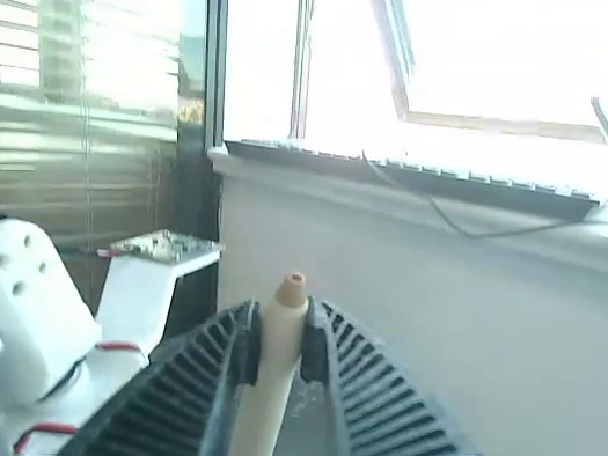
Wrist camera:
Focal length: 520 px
Report the depth value at the pencil at [275, 363]. Give it in cm.
Answer: The depth of the pencil at [275, 363] is 12.8 cm.
Is the spot at pixel [555, 138] less than 40 cm away from where the picture was taken?
Answer: No
Distance of the spot at pixel [510, 433] from the lens, in cm?
Answer: The spot at pixel [510, 433] lies at roughly 50.1 cm from the camera.
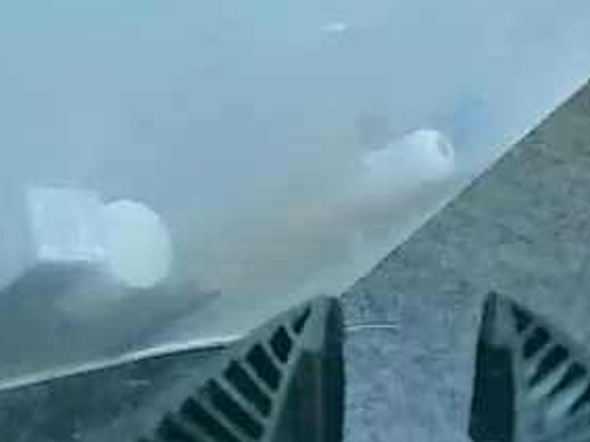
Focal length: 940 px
Report the depth value at the spot at pixel [459, 372]. Give it in cm.
Answer: The depth of the spot at pixel [459, 372] is 29.5 cm.
Is the spot at pixel [428, 261] less than 20 cm away from where the picture was taken?
Answer: No
Distance of the spot at pixel [40, 397] from the lens, in cm?
Answer: The spot at pixel [40, 397] lies at roughly 28.2 cm from the camera.
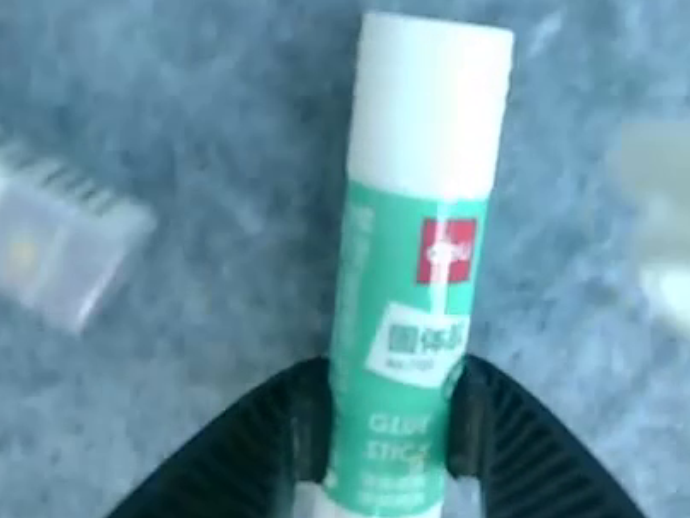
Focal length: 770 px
Report the depth value at the spot at pixel [670, 194]. Give it in cm.
Answer: The depth of the spot at pixel [670, 194] is 11.1 cm.
Is the glue stick at [427, 284] less than 4.4 cm away from where the picture was taken?
Answer: No
Distance of the spot at pixel [222, 457] from the lens, in cm?
Answer: The spot at pixel [222, 457] lies at roughly 10.2 cm from the camera.
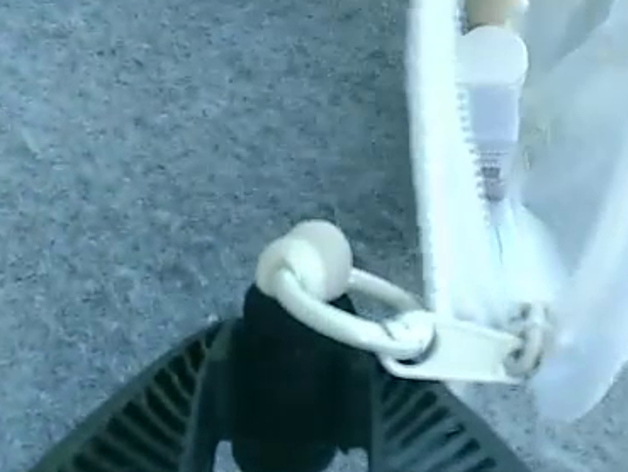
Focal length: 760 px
Report the depth value at the spot at pixel [623, 449]. Give it in cm.
Answer: The depth of the spot at pixel [623, 449] is 24.5 cm.
Is the zip slider at [457, 345] less than 5 cm away from where the picture was taken?
Answer: No
Distance of the spot at pixel [61, 216] from the lens, in cm?
Answer: The spot at pixel [61, 216] lies at roughly 26.6 cm from the camera.
